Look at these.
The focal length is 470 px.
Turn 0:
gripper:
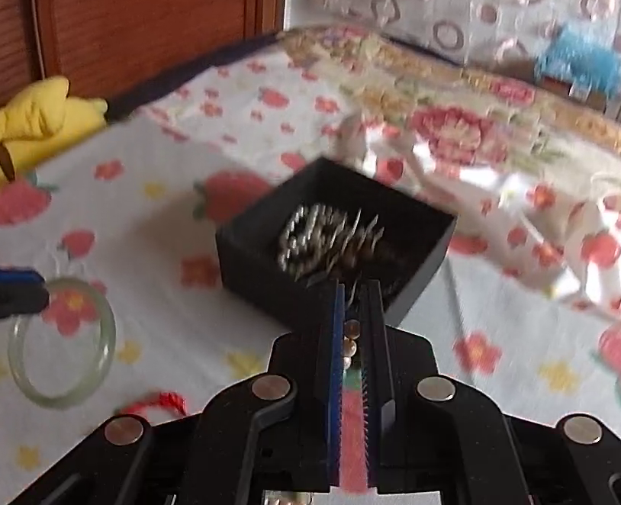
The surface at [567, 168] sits 1001 millimeters from the camera.
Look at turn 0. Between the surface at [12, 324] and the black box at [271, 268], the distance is 211 millimeters.
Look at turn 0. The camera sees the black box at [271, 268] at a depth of 299 millimeters.
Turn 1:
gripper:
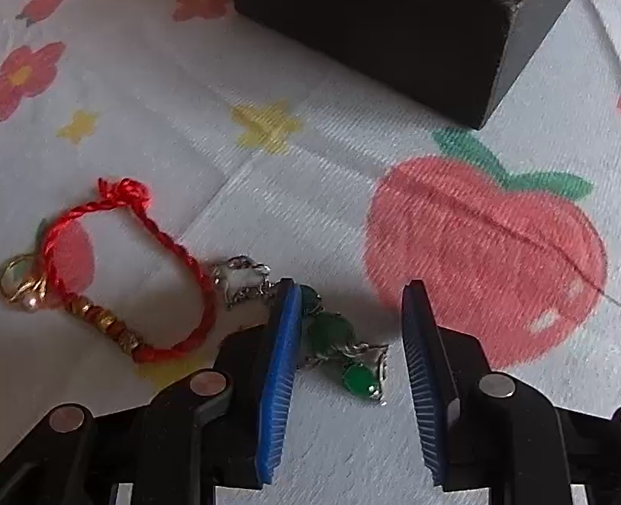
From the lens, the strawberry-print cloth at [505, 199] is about 145 millimeters away.
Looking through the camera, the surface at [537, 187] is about 145 millimeters away.
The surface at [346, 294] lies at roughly 137 millimeters from the camera.
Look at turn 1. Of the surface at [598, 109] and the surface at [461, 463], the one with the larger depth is the surface at [598, 109].
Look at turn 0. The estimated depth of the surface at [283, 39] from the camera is 1293 millimeters.
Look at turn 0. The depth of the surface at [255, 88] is 1065 millimeters.
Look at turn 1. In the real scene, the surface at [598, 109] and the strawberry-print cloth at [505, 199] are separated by 65 millimeters, point to point.
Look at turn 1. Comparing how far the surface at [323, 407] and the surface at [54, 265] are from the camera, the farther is the surface at [54, 265].
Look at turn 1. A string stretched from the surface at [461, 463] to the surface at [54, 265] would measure 142 millimeters.
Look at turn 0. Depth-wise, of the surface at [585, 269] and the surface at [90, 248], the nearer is the surface at [90, 248].
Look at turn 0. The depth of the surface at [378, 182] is 367 millimeters.
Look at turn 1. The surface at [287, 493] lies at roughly 115 millimeters from the camera.
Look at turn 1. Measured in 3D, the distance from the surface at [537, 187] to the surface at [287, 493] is 124 millimeters.
